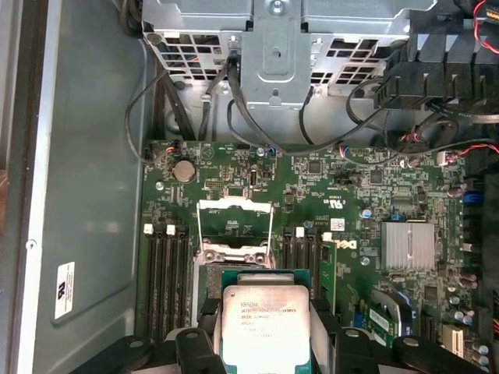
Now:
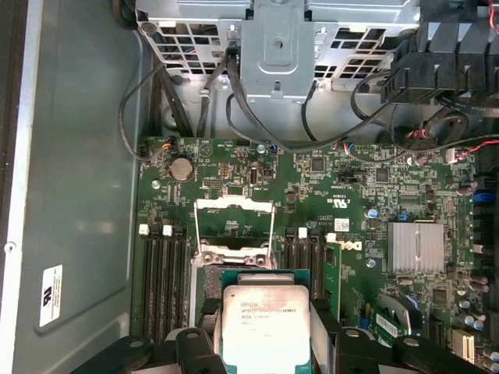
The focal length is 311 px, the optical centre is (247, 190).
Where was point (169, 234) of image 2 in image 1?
[172, 233]
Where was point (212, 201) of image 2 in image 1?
[214, 202]
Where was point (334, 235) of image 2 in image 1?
[330, 234]
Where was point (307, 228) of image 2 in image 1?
[304, 228]
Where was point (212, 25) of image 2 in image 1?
[214, 35]
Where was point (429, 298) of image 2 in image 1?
[421, 294]
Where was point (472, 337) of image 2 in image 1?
[461, 331]
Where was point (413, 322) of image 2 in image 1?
[403, 316]
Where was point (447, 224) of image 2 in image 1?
[438, 223]
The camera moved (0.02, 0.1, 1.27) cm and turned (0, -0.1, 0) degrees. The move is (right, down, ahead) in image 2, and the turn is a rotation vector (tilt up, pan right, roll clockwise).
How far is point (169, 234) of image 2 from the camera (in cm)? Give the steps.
Match in image 1: (172, 233)
Lens distortion: small
With the camera's turn undone = (172, 233) rotated by (0, 0.1, 0) degrees = (173, 233)
Disparity in x = 173 - 169 = 4 px, too small to triangulate
Depth by eye ≈ 26.1 cm
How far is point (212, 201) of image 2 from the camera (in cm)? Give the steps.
Match in image 1: (214, 202)
Lens distortion: small
With the camera's turn undone = (214, 202) rotated by (0, 0.1, 0) degrees = (215, 202)
Disparity in x = 215 - 212 = 3 px, too small to triangulate
Depth by eye ≈ 27.7 cm
